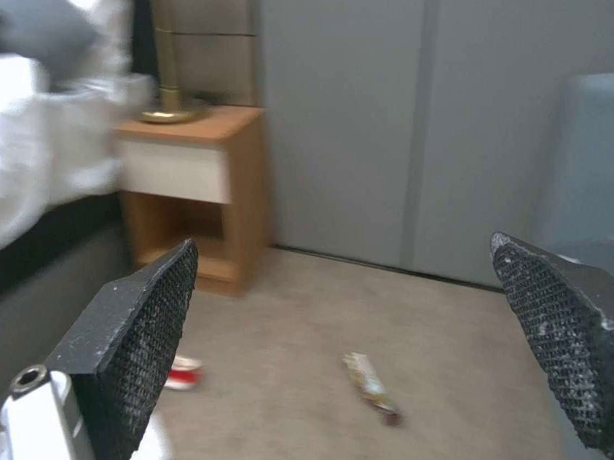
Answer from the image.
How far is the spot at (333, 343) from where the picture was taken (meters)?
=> 1.057
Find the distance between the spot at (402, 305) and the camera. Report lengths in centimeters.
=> 118.9
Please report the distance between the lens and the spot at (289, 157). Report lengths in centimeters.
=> 124.2
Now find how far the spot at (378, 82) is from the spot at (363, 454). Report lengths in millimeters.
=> 741
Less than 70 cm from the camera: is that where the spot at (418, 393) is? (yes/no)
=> no
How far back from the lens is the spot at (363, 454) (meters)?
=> 0.798
